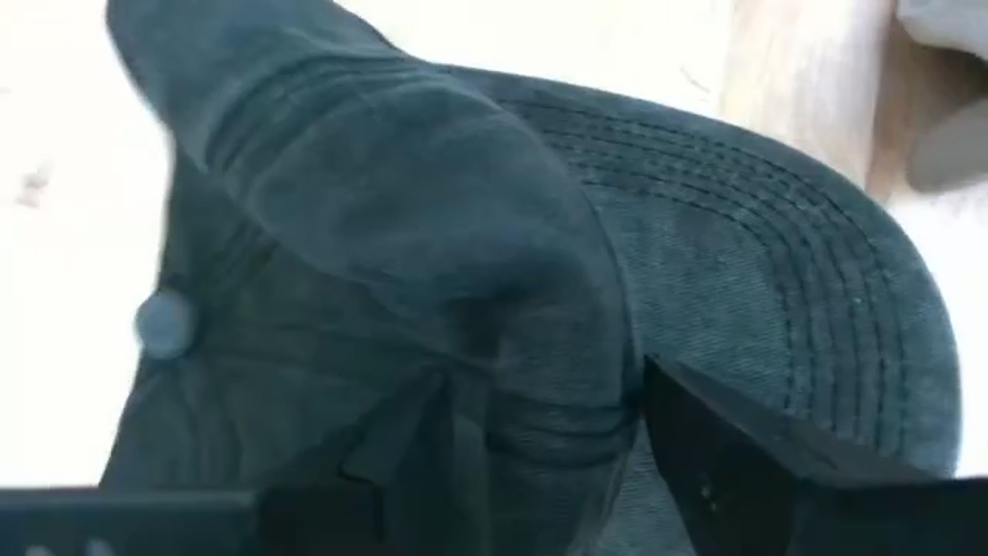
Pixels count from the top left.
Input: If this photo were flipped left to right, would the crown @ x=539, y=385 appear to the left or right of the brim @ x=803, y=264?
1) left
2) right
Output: 2
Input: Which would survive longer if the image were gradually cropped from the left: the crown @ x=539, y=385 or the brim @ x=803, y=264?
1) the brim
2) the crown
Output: 1
